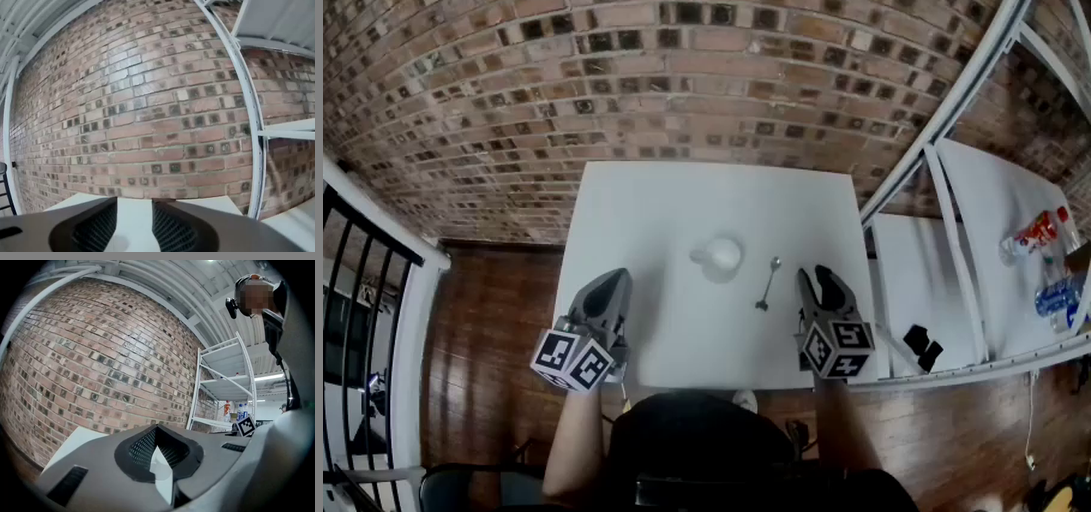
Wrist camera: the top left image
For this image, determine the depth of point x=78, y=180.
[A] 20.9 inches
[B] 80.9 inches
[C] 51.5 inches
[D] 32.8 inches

A

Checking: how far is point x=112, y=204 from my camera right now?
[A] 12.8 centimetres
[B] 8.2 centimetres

B

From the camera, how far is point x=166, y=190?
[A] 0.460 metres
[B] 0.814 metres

A

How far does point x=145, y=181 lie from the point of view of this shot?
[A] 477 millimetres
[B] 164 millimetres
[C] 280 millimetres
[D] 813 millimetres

A

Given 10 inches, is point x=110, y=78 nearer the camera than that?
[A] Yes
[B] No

B

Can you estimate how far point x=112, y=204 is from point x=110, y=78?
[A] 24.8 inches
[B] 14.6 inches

A

